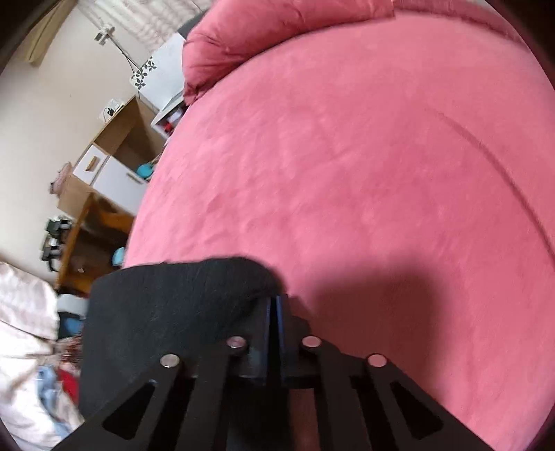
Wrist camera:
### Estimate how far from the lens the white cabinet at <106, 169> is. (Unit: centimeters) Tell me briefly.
Maybe 95.6 centimetres.

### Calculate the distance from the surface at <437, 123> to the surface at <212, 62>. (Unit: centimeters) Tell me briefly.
Around 77.9 centimetres.

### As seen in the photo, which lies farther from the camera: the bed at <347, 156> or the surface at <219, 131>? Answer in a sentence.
My answer is the surface at <219, 131>.

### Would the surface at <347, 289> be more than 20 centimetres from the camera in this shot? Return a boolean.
false

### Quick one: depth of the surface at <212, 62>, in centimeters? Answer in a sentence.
Its depth is about 54.4 centimetres.

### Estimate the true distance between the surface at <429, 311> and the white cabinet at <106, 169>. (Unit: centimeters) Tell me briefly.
Just about 149.3 centimetres.

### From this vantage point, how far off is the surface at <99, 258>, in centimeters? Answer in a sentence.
Its depth is about 98.6 centimetres.

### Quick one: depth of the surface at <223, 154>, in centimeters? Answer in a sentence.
It's 26.5 centimetres away.

